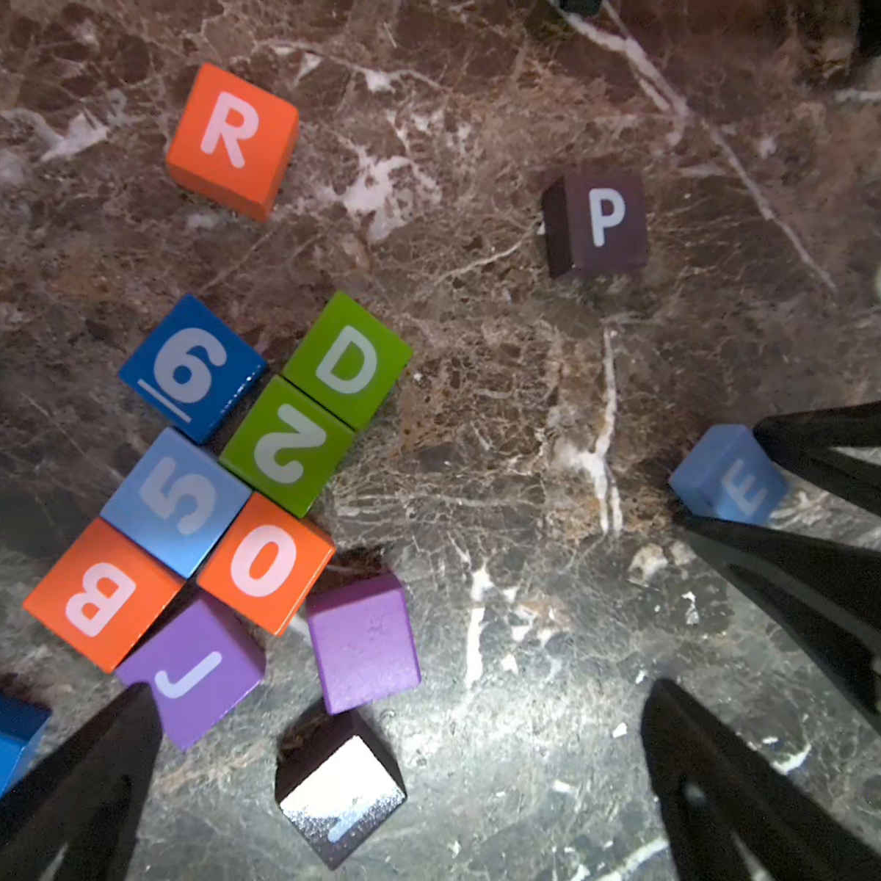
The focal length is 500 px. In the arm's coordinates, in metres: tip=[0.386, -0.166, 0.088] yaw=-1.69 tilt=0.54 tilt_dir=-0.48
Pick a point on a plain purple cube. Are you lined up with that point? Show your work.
Plain purple cube: pixel (359, 622)
Spot straight below the gripper: (359, 612)
Offset right in the picture ≈ 0.000 m
Offset up in the picture ≈ -0.003 m
Picture right, in the arm's axes = (cos(yaw), sin(yaw)) = (cos(-1.69), sin(-1.69)) = (-0.119, -0.993)
Picture up, in the arm's axes = (-sin(yaw), cos(yaw)) = (0.993, -0.119)
Move = offset right × picture right + offset up × picture up = 0.000 × (-0.119, -0.993) + (-0.003) × (0.993, -0.119) = (-0.003, 0.000) m
New position = tip + move = (0.386, -0.166) + (-0.003, 0.000) = (0.383, -0.166) m
Distance to move = √((-0.003)² + 0.000²) = 0.003 m
Lined up (within 0.02 m)? 0.003 < 0.02, so yes
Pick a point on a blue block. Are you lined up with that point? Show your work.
Blue block: pixel (192, 368)
Spot straight below the gripper: (359, 612)
Offset right in the picture ≈ -0.047 m
Offset up in the picture ≈ 0.068 m
Picture right, in the arm's axes = (cos(yaw), sin(yaw)) = (cos(-1.69), sin(-1.69)) = (-0.119, -0.993)
Picture up, in the arm's axes = (-sin(yaw), cos(yaw)) = (0.993, -0.119)
Move = offset right × picture right + offset up × picture up = -0.047 × (-0.119, -0.993) + 0.068 × (0.993, -0.119) = (0.073, 0.039) m
New position = tip + move = (0.386, -0.166) + (0.073, 0.039) = (0.459, -0.127) m
Distance to move = √(0.073² + 0.039²) = 0.083 m
Lined up (within 0.02 m)? 0.083 ≥ 0.02, so no
